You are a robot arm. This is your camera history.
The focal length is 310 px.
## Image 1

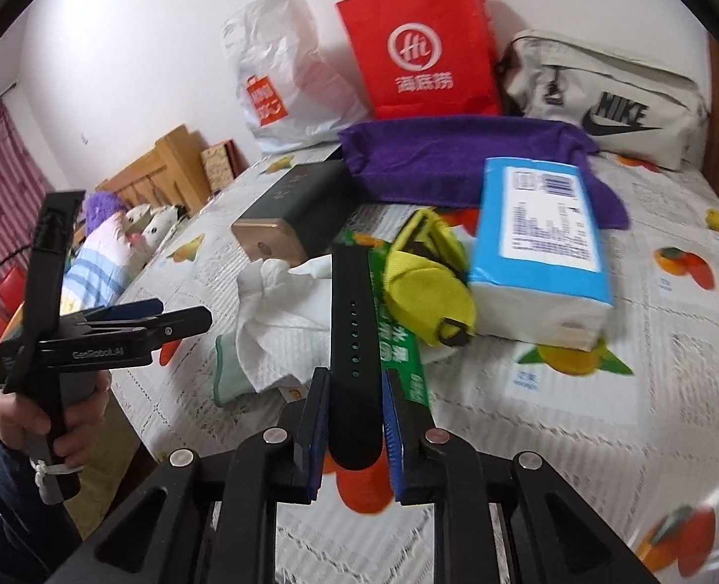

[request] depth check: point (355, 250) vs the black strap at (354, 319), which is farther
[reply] point (355, 250)
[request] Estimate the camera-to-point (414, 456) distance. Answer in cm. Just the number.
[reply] 7.1
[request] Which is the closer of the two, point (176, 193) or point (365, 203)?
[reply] point (365, 203)
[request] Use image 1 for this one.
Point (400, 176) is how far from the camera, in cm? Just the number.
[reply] 30.6
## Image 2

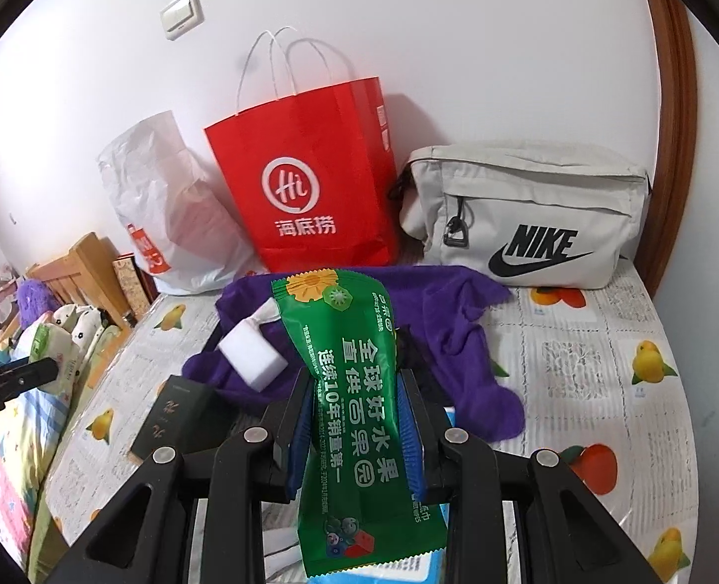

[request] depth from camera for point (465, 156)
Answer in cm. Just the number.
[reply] 32.0
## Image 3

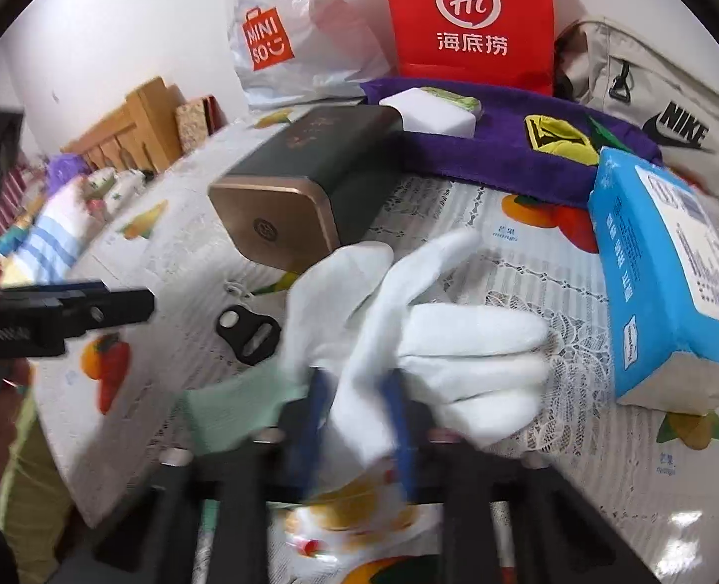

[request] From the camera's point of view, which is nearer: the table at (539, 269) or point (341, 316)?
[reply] point (341, 316)
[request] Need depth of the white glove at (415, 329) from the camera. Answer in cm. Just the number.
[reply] 11.9
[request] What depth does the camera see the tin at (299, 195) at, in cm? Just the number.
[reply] 13.4
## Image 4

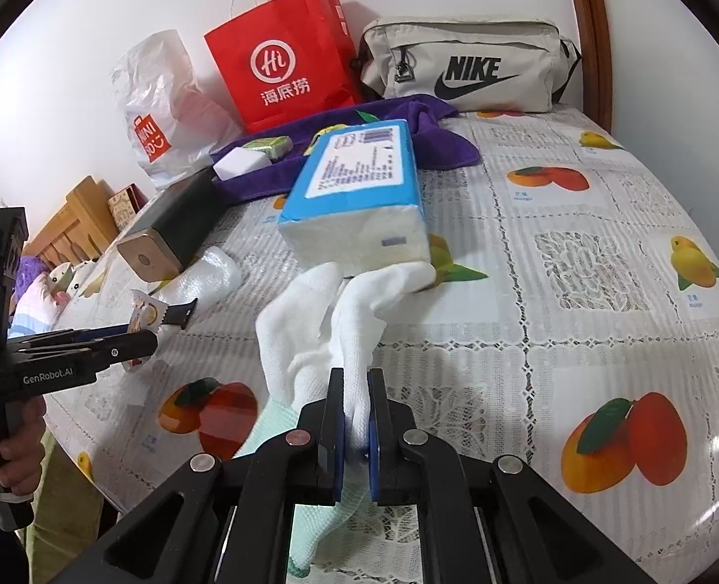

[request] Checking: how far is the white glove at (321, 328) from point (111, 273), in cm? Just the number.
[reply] 42.9
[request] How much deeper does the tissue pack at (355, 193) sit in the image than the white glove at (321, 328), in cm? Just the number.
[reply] 3.7
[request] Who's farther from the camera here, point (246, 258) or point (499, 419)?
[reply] point (246, 258)
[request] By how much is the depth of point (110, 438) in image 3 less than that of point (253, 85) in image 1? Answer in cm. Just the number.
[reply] 32.6
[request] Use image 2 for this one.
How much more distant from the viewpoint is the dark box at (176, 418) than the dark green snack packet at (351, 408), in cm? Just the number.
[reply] 15.5
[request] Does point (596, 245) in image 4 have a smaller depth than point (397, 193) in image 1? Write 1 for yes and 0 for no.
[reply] 1
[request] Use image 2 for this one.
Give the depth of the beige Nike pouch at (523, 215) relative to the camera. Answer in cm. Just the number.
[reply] 31.8
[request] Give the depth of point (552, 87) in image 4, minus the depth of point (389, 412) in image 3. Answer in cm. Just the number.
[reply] 26.5
